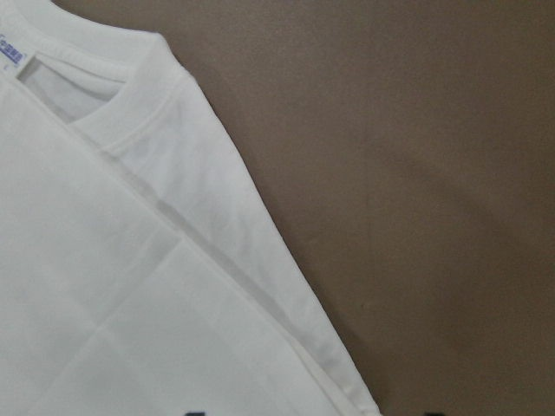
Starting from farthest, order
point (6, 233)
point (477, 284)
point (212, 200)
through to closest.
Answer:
1. point (6, 233)
2. point (212, 200)
3. point (477, 284)

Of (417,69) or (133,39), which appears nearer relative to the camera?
(417,69)

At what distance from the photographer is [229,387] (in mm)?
180

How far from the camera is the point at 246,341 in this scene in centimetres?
18.0

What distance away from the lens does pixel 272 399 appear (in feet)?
0.56

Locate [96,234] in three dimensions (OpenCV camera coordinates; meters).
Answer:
(-0.093, 0.014, 0.205)

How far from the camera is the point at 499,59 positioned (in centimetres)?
16.5

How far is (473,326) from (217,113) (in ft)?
0.48

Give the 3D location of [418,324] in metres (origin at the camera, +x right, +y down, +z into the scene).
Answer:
(0.058, 0.049, 0.166)

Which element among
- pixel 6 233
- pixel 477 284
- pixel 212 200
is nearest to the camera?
pixel 477 284

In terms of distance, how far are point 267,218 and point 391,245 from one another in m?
0.06

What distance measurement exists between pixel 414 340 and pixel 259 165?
101 millimetres

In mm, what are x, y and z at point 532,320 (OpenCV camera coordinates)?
(99, 44, 156)

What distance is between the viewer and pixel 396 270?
169 millimetres

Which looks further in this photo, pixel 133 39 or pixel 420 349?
pixel 133 39

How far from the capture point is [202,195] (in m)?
0.19

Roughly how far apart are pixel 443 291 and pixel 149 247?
0.14m

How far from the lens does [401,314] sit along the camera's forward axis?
168mm

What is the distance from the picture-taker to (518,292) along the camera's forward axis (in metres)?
0.16

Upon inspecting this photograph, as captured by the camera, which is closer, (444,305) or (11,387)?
(444,305)

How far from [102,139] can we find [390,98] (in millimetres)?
143

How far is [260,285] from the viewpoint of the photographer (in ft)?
0.60

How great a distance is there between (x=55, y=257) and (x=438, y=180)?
192 mm
